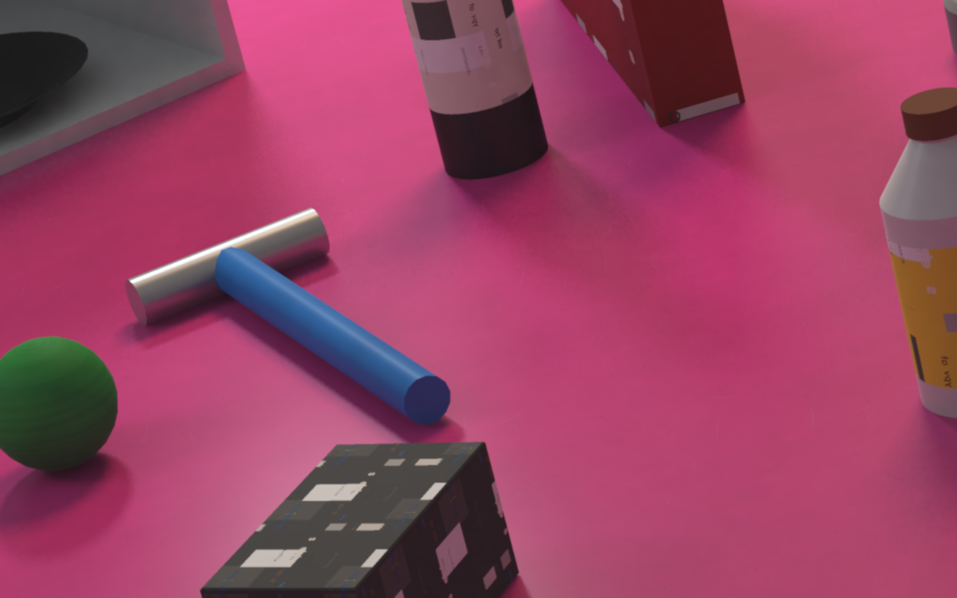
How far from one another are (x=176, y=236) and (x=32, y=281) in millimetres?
85

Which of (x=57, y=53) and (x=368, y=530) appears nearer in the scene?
(x=368, y=530)

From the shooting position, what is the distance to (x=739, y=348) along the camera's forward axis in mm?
1926

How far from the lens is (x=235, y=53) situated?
2.498 m

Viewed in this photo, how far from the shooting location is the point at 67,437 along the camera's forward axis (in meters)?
1.952

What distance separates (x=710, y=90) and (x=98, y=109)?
0.433 metres

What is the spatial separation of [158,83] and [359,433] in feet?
1.953

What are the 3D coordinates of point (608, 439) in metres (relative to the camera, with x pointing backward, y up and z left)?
(-1.865, -0.066, -0.061)

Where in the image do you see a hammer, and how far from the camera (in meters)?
(290, 309), 2.049 meters

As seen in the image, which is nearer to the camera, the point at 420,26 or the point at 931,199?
the point at 931,199

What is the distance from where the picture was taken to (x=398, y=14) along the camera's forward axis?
253.4cm

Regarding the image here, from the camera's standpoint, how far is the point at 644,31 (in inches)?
87.05

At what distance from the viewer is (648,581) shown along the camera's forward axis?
1720 mm

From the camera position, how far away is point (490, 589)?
173.2 cm

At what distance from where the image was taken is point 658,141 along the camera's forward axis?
221.3 cm

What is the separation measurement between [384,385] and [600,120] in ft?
1.232

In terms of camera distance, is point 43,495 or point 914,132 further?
point 43,495

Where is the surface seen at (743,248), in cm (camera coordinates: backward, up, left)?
(-204.1, 2.6, -13.6)
